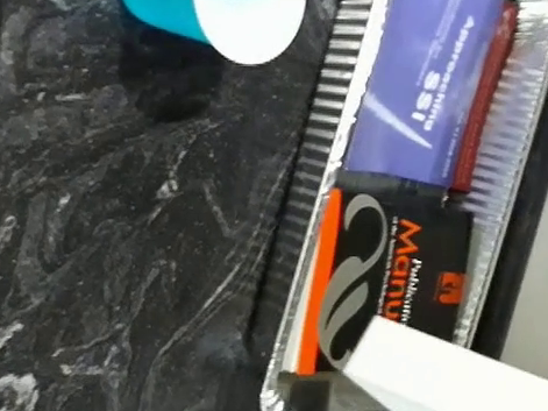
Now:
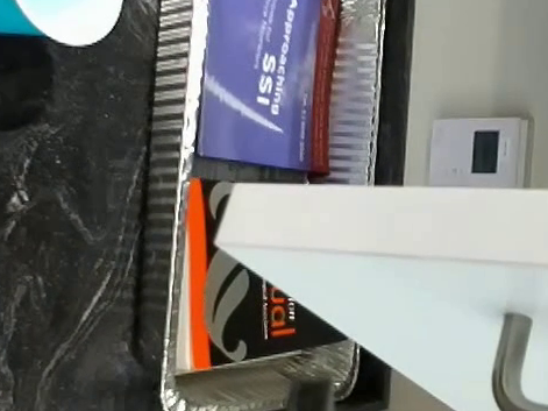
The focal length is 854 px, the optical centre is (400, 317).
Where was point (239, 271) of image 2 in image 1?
[359, 284]
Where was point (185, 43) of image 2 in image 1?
[353, 56]
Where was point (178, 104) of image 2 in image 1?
[335, 115]
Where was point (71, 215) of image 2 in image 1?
[213, 207]
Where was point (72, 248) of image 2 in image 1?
[208, 238]
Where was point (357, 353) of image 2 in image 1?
hidden
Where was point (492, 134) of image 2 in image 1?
out of view
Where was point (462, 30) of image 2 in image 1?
out of view
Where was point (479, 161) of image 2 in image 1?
out of view
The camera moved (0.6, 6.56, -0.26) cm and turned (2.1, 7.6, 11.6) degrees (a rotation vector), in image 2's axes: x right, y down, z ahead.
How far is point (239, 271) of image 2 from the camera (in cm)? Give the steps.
In image 1: (359, 284)
Lens distortion: small
With the camera's turn undone = (359, 284) rotated by (-2.1, -7.6, -11.6) degrees = (242, 335)
Parallax in y = 335 - 271 = 64 px
Pixels from centre = 335 - 317 = 18 px
Depth = (focal length × move down - pixels from centre × move ahead) / parallax = (854 × 6.56 - 18 × (-0.26)) / 64 = (5602.24 - (-4.68)) / 64 = 5606.92 / 64 = 87.6 cm
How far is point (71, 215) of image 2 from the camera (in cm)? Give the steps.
In image 1: (213, 207)
Lens distortion: small
With the camera's turn undone = (213, 207) rotated by (-2.1, -7.6, -11.6) degrees = (75, 288)
Parallax in y = 288 - 215 = 73 px
Pixels from centre = 288 - 317 = -29 px
Depth = (focal length × move down - pixels from centre × move ahead) / parallax = (854 × 6.56 - (-29) × (-0.26)) / 73 = (5602.24 - 7.54) / 73 = 5594.7 / 73 = 76.6 cm
